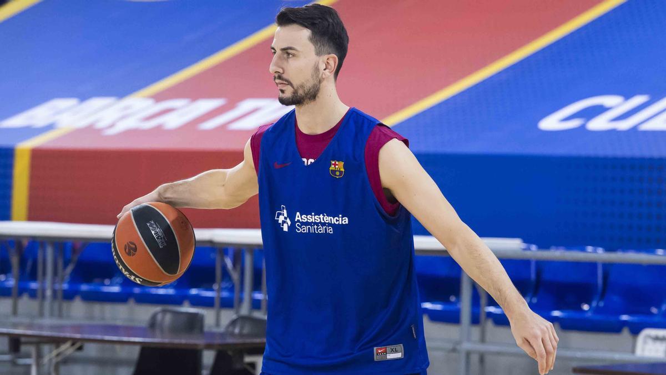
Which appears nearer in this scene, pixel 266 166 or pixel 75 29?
pixel 266 166

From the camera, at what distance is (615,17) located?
13.8m

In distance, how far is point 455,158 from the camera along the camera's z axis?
13.1 metres

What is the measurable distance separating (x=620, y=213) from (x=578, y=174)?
1.33 ft

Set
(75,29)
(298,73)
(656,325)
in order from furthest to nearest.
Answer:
(75,29) > (656,325) > (298,73)

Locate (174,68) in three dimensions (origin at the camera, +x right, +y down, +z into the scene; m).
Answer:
(-1.43, -1.08, 16.09)

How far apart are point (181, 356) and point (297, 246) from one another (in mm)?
5856

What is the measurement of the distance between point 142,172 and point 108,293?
1031 mm

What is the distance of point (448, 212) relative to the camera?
441cm

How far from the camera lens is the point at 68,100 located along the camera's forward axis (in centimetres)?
1621

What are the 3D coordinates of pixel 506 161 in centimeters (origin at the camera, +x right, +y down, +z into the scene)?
(125, -18, 1284)

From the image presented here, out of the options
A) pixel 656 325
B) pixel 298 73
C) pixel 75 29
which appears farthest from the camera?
pixel 75 29

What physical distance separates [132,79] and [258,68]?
136cm

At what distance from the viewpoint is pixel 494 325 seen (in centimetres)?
1281

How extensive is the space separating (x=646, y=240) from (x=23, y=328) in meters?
4.46

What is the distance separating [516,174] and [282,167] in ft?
26.6

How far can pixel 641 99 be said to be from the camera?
41.7 ft

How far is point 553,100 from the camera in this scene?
13.2 metres

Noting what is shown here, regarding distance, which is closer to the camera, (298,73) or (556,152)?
(298,73)

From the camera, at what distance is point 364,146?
4.58m

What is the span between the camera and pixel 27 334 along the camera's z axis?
9.39 metres

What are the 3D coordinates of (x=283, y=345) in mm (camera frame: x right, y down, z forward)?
(-131, 416, 4707)

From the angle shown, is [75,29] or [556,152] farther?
[75,29]
